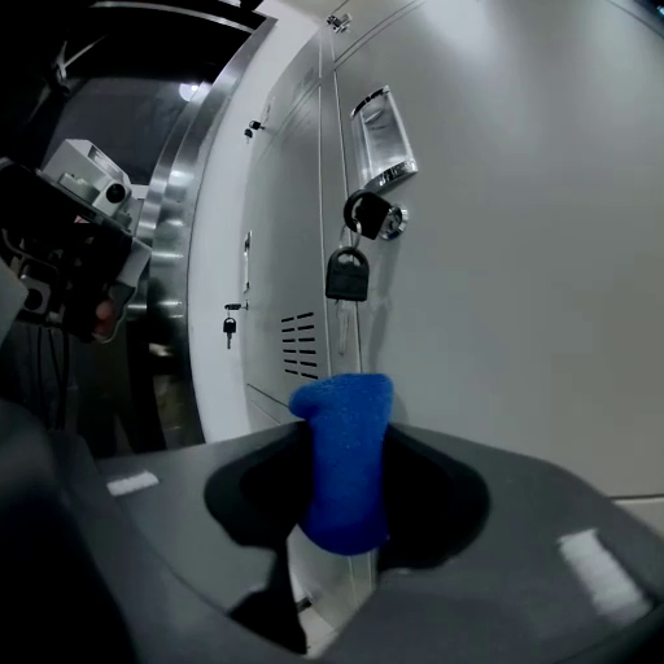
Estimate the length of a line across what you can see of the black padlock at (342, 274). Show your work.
Actual span ≈ 2.1 cm
Opposite edges: (326, 274), (368, 274)
Span in pixels = 368 - 326 = 42 px
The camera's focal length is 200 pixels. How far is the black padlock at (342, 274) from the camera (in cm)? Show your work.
Distance from the camera = focal length × actual span / span in pixels = 200 × 2.1 / 42 = 10.0 cm
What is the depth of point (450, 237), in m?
0.083
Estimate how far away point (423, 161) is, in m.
0.087
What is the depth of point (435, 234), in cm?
8.8
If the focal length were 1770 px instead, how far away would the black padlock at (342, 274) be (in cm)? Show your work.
Distance from the camera = focal length × actual span / span in pixels = 1770 × 2.1 / 42 = 88.5 cm
